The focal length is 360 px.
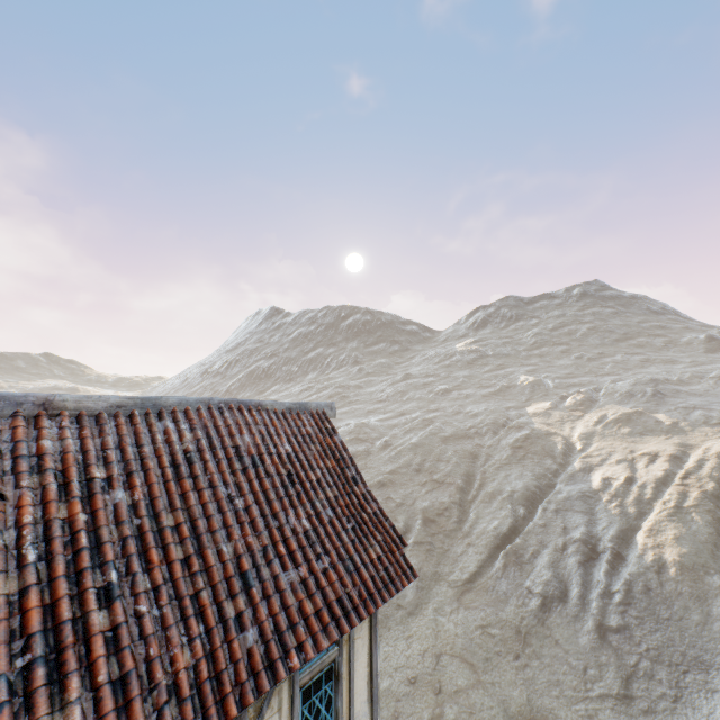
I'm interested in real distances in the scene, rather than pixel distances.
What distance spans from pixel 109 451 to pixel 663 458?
128 feet

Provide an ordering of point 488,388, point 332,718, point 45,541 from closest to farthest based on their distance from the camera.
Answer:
point 45,541, point 332,718, point 488,388

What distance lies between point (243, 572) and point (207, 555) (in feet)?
1.64

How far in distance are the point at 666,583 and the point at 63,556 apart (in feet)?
90.6

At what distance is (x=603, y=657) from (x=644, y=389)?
37.3 meters

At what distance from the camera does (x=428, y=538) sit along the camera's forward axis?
1066 inches

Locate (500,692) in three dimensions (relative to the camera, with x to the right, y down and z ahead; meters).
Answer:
(6.66, 15.81, 17.12)

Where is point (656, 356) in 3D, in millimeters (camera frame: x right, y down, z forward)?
(51413, -683, 62438)

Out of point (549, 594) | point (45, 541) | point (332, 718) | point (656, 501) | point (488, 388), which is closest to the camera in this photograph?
point (45, 541)

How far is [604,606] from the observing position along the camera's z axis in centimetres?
1973

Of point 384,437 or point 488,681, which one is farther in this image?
point 384,437

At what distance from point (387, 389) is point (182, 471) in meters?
64.0

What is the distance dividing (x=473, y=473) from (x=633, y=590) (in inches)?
626

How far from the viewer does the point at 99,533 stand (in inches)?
149

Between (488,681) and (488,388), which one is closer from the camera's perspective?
(488,681)

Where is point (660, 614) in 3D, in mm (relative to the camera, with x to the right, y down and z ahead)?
(15530, 13150, 18578)

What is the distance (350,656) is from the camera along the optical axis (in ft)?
17.5

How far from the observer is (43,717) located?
2.68 metres

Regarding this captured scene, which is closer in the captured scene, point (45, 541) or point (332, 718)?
point (45, 541)

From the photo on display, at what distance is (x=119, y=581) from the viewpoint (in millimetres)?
3637

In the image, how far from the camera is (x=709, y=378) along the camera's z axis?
4719 cm

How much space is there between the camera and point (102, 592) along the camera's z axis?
349 centimetres

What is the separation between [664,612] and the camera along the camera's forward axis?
18625mm
